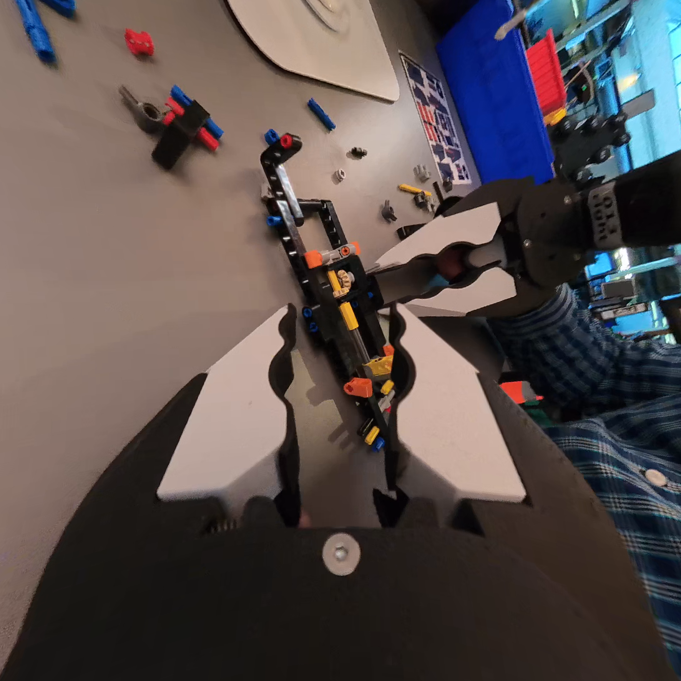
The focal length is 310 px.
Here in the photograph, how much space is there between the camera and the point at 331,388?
178mm

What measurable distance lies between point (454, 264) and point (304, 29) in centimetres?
20.4

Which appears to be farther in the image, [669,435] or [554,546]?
[669,435]

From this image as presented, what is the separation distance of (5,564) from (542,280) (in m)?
0.289

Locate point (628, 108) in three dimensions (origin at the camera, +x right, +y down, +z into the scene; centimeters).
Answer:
(401.3, -324.9, 426.7)

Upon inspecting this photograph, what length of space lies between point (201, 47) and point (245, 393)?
18.0 cm

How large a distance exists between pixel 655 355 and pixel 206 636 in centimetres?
49.4

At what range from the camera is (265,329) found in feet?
0.370

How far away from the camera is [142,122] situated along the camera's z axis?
0.122 m

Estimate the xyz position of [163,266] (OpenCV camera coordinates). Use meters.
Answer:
(-0.069, -0.029, 0.121)

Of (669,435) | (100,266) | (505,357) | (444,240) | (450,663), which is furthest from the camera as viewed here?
(505,357)

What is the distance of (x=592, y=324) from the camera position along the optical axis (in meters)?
0.365

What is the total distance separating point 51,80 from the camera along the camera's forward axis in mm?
105

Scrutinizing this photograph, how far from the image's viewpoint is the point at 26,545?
3.24 inches

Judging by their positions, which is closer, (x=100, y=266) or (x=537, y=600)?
(x=537, y=600)

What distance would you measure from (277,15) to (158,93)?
0.130 m

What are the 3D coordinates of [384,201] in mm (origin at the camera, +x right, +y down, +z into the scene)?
(38, -122, 269)

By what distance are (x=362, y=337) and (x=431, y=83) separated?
459 millimetres

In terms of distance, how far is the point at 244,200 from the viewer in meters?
0.156

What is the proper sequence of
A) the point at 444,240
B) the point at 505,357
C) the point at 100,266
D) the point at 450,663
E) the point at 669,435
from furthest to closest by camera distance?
the point at 505,357, the point at 669,435, the point at 444,240, the point at 100,266, the point at 450,663

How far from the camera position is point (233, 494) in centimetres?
6.3

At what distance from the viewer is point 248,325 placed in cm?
14.5

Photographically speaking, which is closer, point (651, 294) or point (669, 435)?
point (669, 435)
